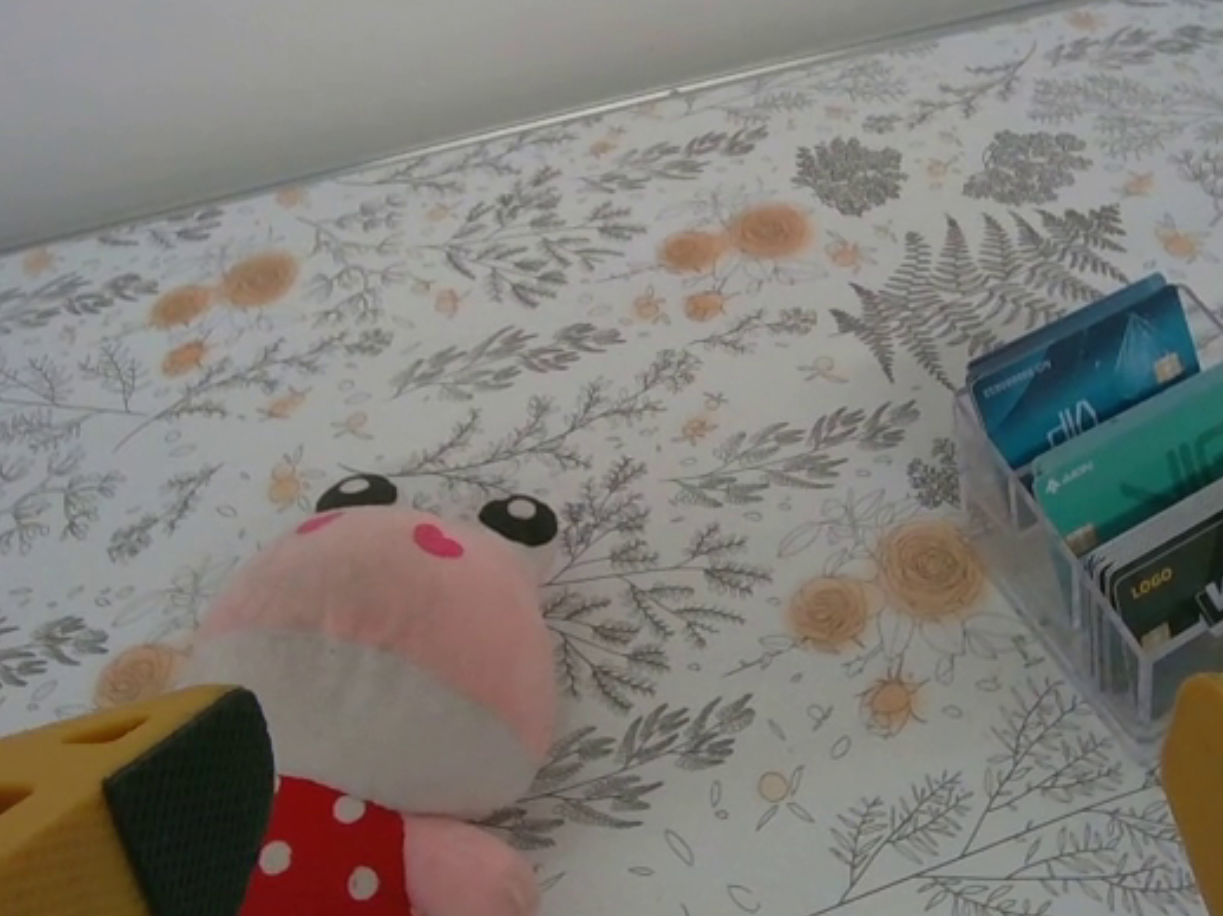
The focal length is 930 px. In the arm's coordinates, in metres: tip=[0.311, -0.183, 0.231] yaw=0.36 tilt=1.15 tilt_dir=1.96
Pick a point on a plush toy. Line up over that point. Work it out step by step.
Plush toy: pixel (397, 640)
Spot straight below the gripper: below the image
Offset right in the image ≈ -0.100 m
Offset up in the image ≈ 0.079 m
Image right, in the arm's axes = (cos(yaw), sin(yaw)) = (cos(0.36), sin(0.36)) = (0.936, 0.352)
Image up, in the arm's axes = (-sin(yaw), cos(yaw)) = (-0.352, 0.936)
Move = offset right × image right + offset up × image up = -0.100 × (0.936, 0.352) + 0.079 × (-0.352, 0.936) = (-0.121, 0.039) m
Goal = tip + move = (0.311, -0.183) + (-0.121, 0.039) = (0.190, -0.144) m
Length of the move = √((-0.121)² + 0.039²) = 0.127 m
Lined up before the move (within 0.02 m)? 0.127 ≥ 0.02, so no
